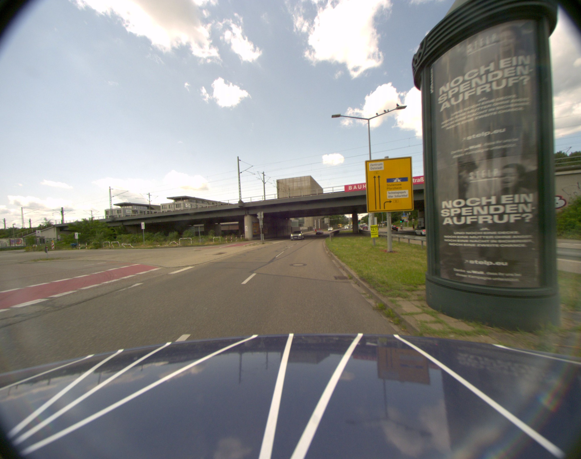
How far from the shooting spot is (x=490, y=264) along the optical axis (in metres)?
2.69

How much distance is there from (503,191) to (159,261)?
50.8 feet

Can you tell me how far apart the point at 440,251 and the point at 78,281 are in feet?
38.7

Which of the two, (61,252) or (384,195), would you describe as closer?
(384,195)

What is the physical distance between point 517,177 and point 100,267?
1673 centimetres

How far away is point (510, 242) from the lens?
262 cm

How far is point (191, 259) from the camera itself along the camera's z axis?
1323cm

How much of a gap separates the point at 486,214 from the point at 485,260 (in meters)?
0.61

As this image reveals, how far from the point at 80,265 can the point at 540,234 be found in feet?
67.4

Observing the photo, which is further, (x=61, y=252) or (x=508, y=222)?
(x=61, y=252)

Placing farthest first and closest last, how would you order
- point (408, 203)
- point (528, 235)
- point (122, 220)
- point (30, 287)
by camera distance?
point (122, 220)
point (408, 203)
point (30, 287)
point (528, 235)

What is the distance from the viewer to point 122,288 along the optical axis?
6454mm

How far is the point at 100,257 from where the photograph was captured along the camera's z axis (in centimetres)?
1775

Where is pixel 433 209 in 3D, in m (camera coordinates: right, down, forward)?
(2.27, -0.36, 3.27)

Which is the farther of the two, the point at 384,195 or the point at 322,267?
the point at 384,195

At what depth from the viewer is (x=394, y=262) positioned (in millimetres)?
8838

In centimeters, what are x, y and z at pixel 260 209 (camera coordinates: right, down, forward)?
(-582, -413, 3809)

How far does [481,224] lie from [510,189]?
1.70 ft

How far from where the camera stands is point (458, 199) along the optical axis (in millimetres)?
2900

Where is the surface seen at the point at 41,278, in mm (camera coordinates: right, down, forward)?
(-10968, 2052, 8956)

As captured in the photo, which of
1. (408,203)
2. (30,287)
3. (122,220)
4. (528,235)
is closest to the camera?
(528,235)

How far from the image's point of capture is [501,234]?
2.66 meters

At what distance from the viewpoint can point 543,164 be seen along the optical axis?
2.58 meters
